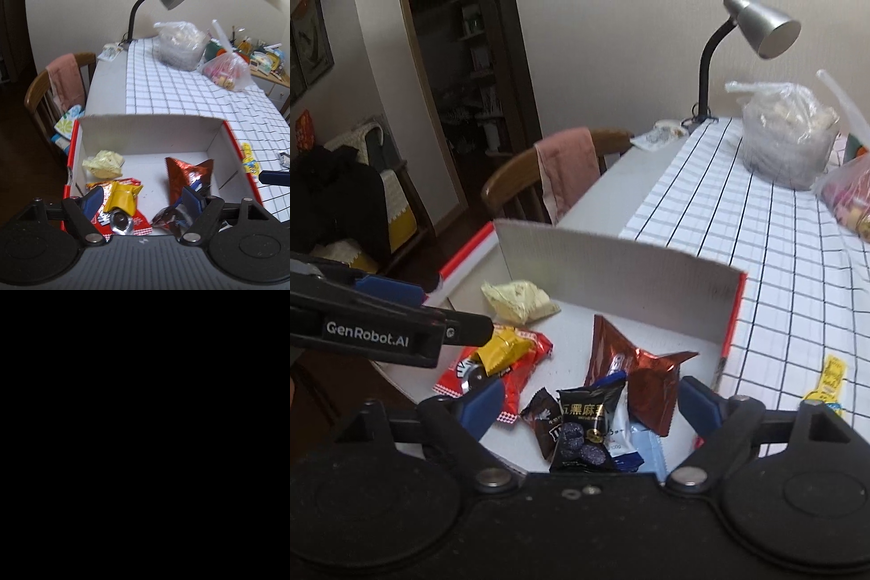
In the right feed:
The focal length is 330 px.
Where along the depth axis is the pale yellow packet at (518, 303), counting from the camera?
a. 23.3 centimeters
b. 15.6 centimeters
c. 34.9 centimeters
c

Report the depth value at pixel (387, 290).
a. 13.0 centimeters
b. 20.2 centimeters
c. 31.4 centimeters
b

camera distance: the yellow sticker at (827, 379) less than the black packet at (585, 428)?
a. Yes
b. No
b

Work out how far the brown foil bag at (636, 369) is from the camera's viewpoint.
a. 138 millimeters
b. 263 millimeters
b

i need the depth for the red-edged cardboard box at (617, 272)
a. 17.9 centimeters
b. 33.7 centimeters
b

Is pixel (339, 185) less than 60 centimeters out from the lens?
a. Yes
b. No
b

